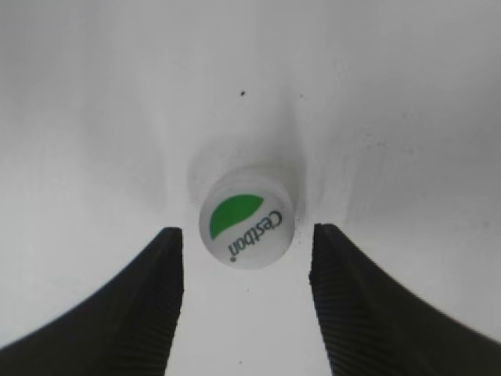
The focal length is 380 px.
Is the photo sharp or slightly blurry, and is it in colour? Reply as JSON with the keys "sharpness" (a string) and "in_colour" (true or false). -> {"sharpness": "slightly blurry", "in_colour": true}
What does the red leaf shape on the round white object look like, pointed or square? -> It's pointed, but green, not red.
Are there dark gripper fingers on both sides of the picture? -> Yes, one on each side.
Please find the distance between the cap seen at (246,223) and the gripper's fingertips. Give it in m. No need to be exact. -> It's 0.01 m.
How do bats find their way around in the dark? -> Many bats make high-pitched sounds and listen for the echoes.
